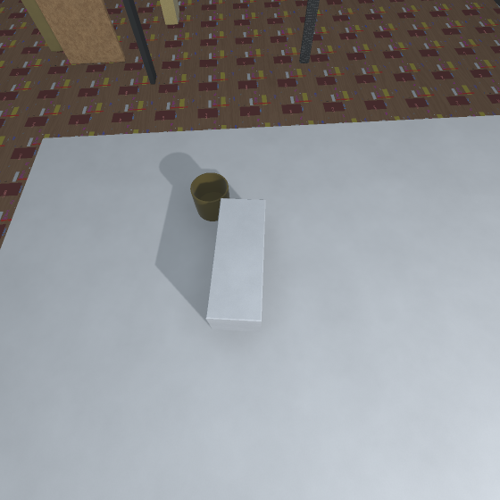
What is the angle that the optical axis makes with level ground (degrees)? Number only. 63
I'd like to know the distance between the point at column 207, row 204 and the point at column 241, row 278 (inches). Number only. 4
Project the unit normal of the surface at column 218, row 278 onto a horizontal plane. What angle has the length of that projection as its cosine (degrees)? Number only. 90
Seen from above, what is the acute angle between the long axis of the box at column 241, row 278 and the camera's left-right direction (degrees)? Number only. 87
